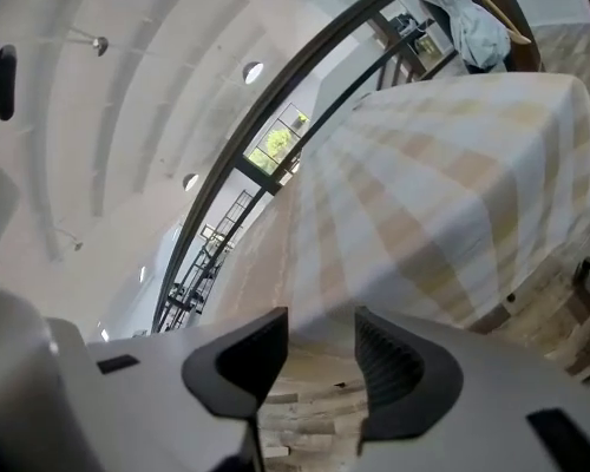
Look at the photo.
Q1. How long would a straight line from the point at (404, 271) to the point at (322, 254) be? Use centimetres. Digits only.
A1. 10.2

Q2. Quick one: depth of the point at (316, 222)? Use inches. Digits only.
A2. 10.5

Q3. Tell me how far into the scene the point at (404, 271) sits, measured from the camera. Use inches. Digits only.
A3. 4.7

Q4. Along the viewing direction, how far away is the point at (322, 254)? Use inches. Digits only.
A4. 8.2

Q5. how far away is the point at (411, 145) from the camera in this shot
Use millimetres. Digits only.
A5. 166

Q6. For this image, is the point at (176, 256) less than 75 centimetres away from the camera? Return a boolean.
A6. false

